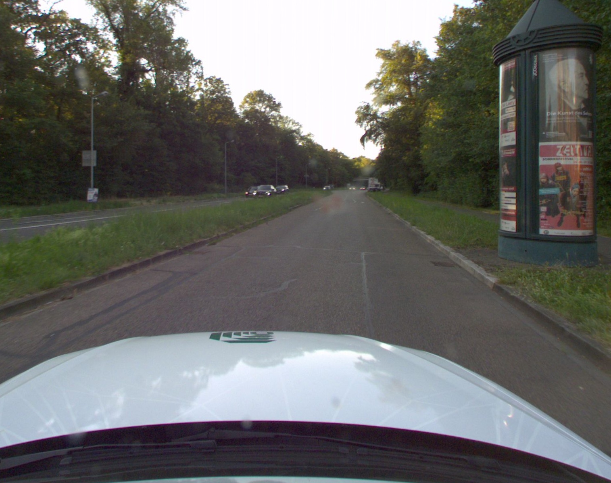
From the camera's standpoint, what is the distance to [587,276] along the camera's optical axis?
6.50 meters

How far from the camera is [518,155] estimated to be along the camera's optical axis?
27.3 ft

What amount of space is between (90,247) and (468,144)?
21.8 metres

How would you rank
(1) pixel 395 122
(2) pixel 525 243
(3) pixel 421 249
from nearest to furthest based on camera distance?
(2) pixel 525 243, (3) pixel 421 249, (1) pixel 395 122

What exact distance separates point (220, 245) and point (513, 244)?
6.55 m

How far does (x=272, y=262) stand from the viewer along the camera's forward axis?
8.14 meters

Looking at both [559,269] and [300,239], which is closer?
[559,269]

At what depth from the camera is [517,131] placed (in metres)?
8.33

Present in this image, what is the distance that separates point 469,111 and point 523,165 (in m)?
15.3

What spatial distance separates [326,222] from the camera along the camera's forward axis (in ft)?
55.4

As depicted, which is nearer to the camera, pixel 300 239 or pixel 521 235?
pixel 521 235

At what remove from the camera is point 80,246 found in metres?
6.65

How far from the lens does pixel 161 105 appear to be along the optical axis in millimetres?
40196

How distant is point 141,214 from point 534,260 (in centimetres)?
923

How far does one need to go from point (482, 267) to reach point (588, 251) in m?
3.90

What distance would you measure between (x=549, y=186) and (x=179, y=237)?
7.87 m

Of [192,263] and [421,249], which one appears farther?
[421,249]

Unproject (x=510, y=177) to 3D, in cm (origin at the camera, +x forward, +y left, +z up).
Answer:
(857, -398, 132)

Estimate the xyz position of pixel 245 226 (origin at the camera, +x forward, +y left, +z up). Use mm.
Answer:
(14710, 2344, 538)

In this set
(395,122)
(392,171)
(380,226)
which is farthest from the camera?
(392,171)

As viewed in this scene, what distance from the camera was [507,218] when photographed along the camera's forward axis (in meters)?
8.73

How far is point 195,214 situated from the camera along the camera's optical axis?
480 inches

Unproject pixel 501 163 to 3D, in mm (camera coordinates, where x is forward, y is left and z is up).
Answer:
(8747, -3920, 1632)
